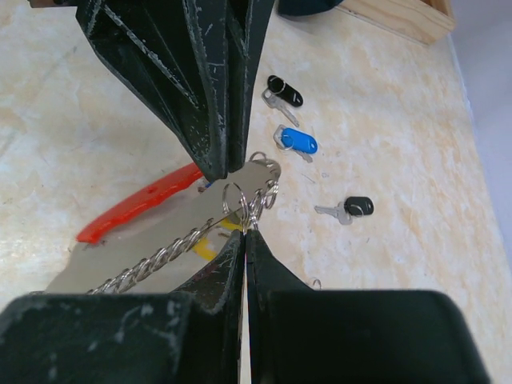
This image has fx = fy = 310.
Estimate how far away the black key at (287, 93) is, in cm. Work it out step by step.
Physical span ≈ 4.8 cm
Edge pixels: (267, 79), (302, 103)
Apparent span = √((302 − 267)² + (103 − 79)²) = 42 px
Distance = focal length × physical span ÷ apparent span = 310 × 4.8 ÷ 42 = 35.4 cm
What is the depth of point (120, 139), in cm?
24.3
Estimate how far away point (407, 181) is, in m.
0.427
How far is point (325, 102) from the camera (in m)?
0.377
